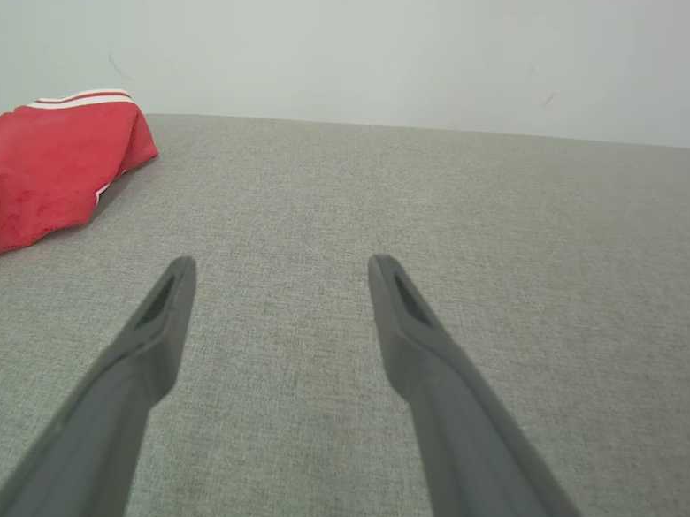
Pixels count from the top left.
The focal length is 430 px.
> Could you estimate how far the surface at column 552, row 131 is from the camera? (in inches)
24.9
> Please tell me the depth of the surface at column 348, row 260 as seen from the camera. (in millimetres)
259
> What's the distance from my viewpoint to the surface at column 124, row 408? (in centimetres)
6.6
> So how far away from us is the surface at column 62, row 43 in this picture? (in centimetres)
55.4
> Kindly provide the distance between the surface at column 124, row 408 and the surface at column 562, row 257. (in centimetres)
26.7
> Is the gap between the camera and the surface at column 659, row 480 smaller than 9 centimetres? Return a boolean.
False
